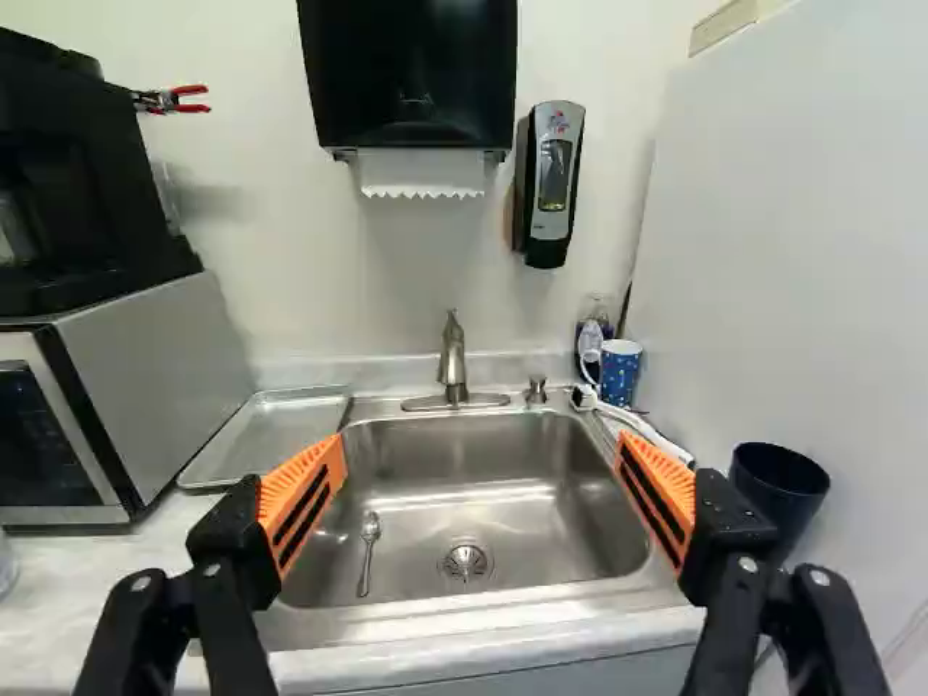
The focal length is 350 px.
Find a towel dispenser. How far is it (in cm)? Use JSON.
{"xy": [409, 73], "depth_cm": 47.1}
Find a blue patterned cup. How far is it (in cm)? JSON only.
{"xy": [619, 376], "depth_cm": 76.2}
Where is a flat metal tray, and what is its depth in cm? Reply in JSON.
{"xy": [267, 437], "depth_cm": 71.2}
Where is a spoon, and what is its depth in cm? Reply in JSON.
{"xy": [366, 551], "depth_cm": 70.3}
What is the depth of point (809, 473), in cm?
38.2
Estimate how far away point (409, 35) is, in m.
0.454
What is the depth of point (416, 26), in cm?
45.2
